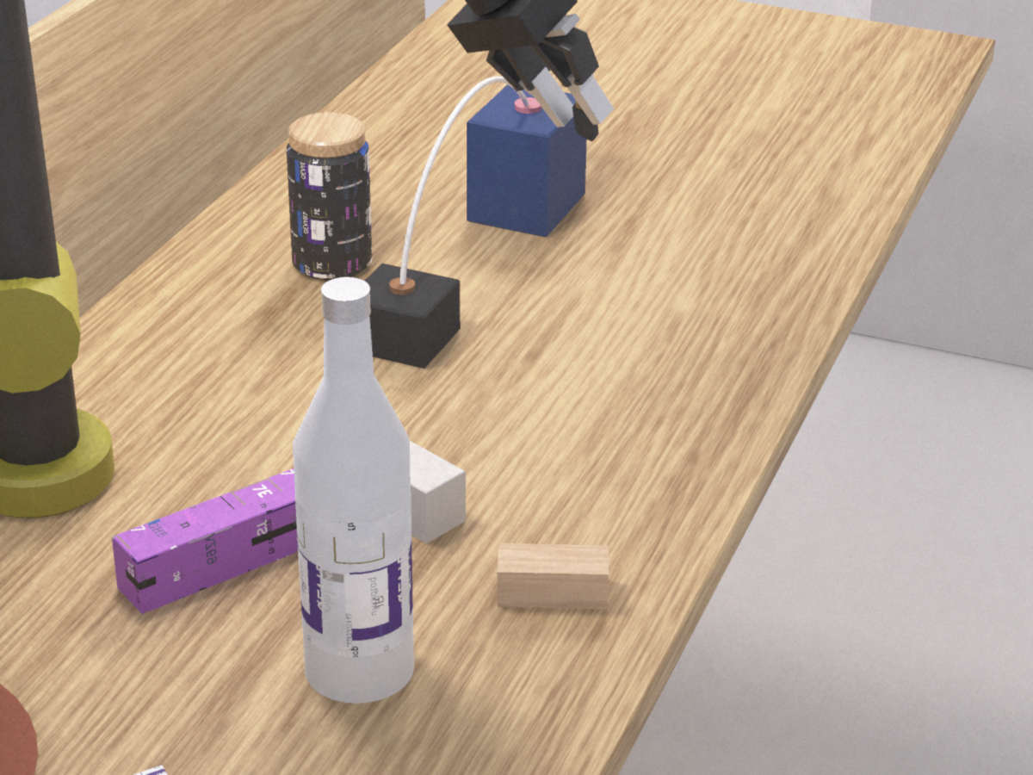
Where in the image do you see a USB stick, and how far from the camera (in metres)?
[584,124], 1.606 metres

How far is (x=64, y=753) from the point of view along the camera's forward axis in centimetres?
139.8

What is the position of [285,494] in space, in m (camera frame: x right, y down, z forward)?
(-0.171, 0.079, 1.572)

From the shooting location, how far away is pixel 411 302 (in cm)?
181.0

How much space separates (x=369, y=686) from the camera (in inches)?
56.60

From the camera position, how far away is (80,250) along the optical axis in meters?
2.053

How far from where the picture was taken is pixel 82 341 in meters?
1.852

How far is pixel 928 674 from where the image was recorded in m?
2.739

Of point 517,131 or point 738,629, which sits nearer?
point 517,131

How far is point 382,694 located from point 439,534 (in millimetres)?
192

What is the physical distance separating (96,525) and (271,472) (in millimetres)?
146

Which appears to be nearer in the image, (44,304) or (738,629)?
(44,304)

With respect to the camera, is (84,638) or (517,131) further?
(517,131)

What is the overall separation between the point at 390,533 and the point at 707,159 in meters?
0.905

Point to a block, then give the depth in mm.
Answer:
[553,576], 1521 mm

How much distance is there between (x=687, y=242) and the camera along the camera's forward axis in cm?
202.2

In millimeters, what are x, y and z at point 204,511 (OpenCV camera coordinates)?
(-229, 90, 1553)

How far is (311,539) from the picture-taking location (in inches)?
54.50

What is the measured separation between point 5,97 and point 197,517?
329mm
